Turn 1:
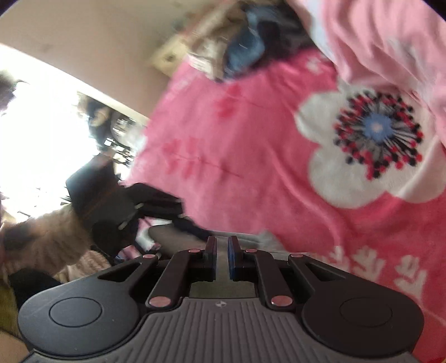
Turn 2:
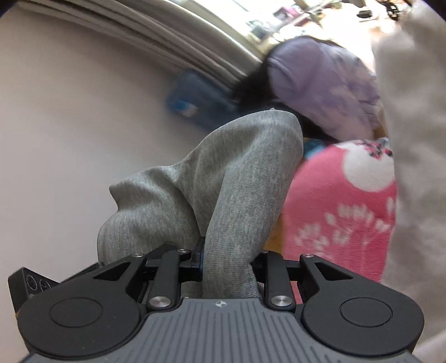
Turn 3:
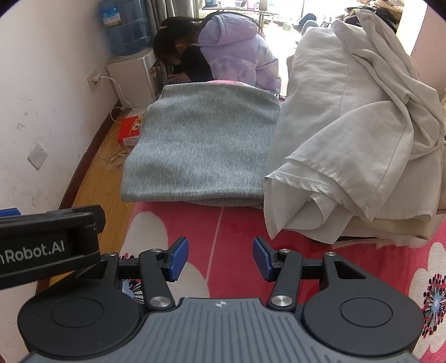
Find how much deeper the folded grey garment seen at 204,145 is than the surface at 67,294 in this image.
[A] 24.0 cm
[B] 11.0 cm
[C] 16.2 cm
A
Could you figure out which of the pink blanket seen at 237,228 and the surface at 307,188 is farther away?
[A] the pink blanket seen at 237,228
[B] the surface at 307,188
A
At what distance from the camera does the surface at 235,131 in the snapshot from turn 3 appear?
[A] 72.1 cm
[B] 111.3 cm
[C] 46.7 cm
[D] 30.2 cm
D
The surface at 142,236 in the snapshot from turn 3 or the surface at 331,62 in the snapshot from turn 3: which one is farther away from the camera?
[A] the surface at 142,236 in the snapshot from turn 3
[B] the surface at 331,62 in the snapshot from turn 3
A
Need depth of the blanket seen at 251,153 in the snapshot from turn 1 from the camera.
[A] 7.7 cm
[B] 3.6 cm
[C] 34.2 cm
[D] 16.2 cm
C
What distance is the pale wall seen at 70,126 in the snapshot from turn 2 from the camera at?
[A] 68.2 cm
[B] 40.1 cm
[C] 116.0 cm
A
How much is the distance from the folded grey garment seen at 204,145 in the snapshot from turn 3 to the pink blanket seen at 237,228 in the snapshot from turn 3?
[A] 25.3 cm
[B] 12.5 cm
B
